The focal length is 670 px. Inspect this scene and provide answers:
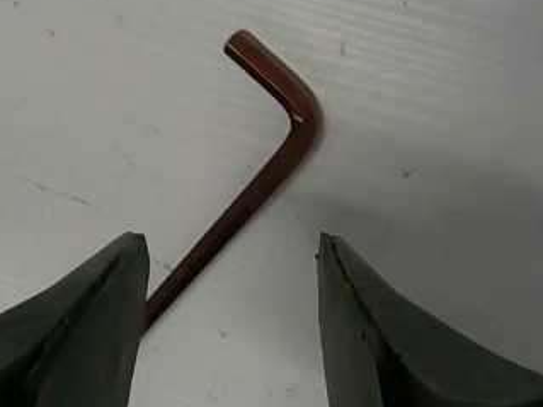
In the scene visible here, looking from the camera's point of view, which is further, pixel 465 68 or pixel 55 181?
pixel 55 181

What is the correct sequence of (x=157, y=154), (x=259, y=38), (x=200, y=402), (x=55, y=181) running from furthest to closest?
(x=200, y=402)
(x=55, y=181)
(x=157, y=154)
(x=259, y=38)

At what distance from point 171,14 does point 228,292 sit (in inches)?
3.95

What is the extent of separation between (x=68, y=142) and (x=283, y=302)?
97 millimetres

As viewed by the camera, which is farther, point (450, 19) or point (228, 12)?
point (228, 12)

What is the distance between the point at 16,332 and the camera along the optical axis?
0.292 feet

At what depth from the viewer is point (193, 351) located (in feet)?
0.86

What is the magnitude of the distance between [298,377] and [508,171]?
110 millimetres

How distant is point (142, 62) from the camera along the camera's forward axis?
217 millimetres

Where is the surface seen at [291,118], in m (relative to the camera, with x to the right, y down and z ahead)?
(0.006, -0.026, 0.201)

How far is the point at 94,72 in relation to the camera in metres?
0.23

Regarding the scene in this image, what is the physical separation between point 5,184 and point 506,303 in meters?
0.19

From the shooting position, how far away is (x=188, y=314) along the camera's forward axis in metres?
0.26

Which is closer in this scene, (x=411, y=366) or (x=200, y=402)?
(x=411, y=366)

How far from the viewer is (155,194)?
0.24m

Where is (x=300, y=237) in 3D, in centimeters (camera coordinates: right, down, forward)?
(1.0, 1.1, 22.4)

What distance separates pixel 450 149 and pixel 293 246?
0.06 meters

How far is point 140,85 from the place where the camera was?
22.1 centimetres

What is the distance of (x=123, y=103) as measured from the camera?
0.742 ft

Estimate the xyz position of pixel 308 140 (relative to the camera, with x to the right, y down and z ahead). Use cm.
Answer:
(1.1, -1.9, 20.3)

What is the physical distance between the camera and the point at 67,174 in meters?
0.25

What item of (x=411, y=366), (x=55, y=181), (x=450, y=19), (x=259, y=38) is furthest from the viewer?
(x=55, y=181)

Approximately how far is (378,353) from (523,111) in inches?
4.70
